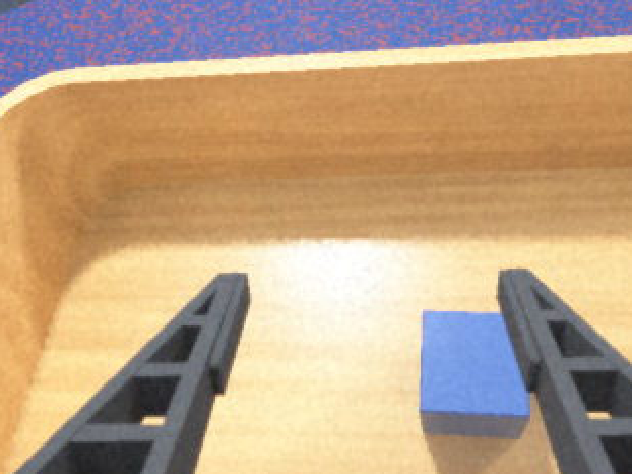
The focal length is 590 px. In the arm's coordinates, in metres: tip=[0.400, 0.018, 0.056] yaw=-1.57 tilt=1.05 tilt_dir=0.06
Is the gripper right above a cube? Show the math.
Cube: at (470, 377)
Going straight down, the gripper lands at: (402, 400)
Gap right in the picture: about 0.018 m
Gap up in the picture: about -0.001 m
Picture right, in the arm's axes = (cos(yaw), sin(yaw)) = (cos(-1.57), sin(-1.57)) = (0.001, -1.000)
Picture up, in the arm's axes = (-sin(yaw), cos(yaw)) = (1.000, 0.001)
Move = gap right * picture right + gap up * picture up = 0.018 * (0.001, -1.000) + (-0.001) * (1.000, 0.001) = (-0.001, -0.018) m
Target = tip + move = (0.400, 0.018) + (-0.001, -0.018) = (0.399, 0.000) m
Distance to move = sqrt((-0.001)^2 + (-0.018)^2) = 0.018 m
Lined up (within 0.02 m)? 0.018 < 0.02, so yes
